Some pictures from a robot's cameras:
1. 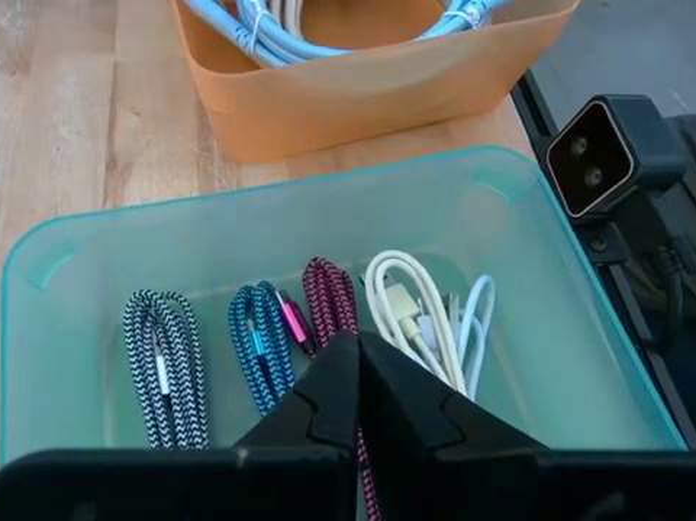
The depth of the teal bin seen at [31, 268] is 5.8in.
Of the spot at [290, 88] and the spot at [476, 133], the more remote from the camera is the spot at [476, 133].
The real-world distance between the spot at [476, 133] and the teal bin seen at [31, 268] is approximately 9.1in.
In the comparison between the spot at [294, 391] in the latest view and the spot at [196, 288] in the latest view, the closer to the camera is the spot at [294, 391] in the latest view.
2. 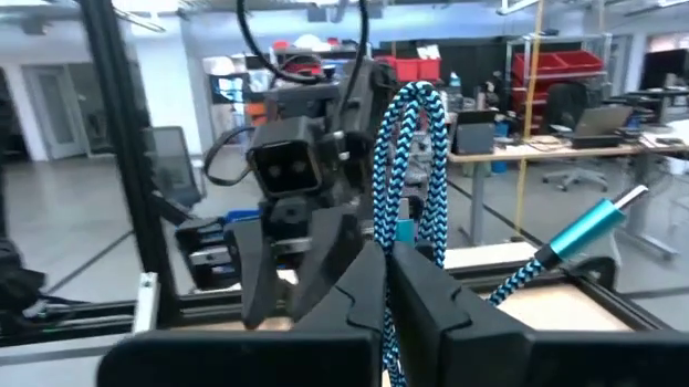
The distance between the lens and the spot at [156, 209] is 21.5in.
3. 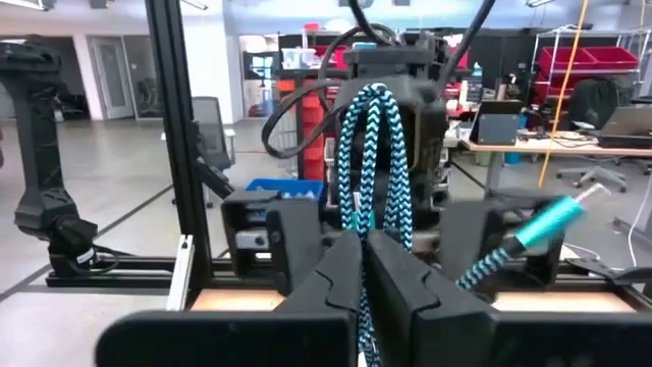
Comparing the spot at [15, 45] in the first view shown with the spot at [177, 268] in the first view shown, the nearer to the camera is the spot at [177, 268] in the first view shown.
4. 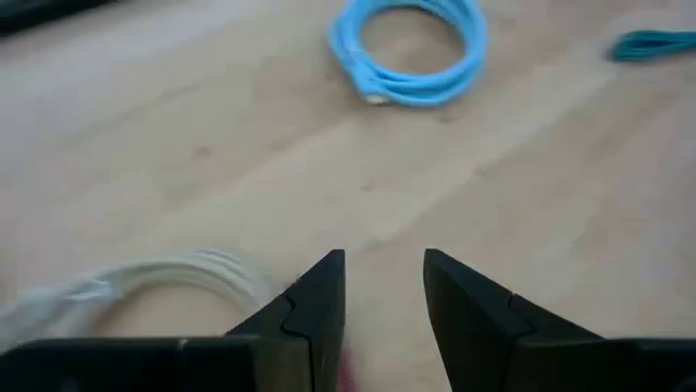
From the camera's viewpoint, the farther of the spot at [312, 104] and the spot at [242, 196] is the spot at [312, 104].
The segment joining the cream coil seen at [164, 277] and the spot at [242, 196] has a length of 2.7in.
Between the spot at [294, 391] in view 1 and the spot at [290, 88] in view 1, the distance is 6.3in.
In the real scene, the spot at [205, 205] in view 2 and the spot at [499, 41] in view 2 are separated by 161.5in, point to point.
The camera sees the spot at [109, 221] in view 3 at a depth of 107.8in.
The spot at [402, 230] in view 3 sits 4.6in from the camera.
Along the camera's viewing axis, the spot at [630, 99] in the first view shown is 8.7in out.
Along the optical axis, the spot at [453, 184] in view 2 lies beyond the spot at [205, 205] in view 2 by 26.6in.
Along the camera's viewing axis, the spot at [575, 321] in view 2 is 21.6in out.
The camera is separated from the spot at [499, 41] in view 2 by 180.1in.
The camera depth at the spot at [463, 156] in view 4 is 10.7in.
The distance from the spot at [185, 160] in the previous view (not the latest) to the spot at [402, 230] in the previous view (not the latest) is 18.2in.
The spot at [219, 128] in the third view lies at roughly 125.4in from the camera.
